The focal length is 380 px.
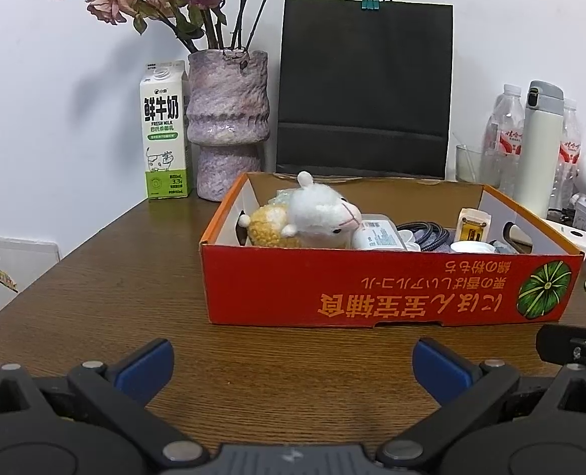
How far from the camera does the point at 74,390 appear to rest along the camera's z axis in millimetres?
77

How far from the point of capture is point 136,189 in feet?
2.411

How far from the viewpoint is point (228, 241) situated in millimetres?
318

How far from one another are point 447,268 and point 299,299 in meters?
0.114

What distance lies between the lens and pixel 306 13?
1.591 ft

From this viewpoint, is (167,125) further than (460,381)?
Yes

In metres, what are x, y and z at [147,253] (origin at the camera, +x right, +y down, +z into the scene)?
(-0.171, 0.018, 0.420)

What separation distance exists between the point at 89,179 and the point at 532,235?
2.686 feet

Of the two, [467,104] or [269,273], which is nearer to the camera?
[269,273]

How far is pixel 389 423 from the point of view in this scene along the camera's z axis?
0.663ft

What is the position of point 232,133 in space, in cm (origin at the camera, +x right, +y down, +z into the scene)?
(-8.9, -15.4, 54.0)

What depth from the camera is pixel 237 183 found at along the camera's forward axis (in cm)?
42.1

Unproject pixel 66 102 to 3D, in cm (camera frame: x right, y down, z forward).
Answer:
(-49.5, -30.0, 67.6)

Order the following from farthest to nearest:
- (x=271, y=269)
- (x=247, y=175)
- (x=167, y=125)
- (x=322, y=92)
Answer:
(x=167, y=125)
(x=322, y=92)
(x=247, y=175)
(x=271, y=269)

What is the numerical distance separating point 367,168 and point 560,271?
1.103ft

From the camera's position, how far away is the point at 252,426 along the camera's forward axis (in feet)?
0.659

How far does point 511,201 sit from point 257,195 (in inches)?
12.67

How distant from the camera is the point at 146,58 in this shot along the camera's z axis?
0.628m

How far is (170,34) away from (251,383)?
2.098 ft

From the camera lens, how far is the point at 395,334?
0.286 meters

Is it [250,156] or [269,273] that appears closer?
[269,273]

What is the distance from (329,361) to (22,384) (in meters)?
0.216

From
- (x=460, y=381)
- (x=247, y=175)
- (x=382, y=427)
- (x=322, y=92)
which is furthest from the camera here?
(x=322, y=92)
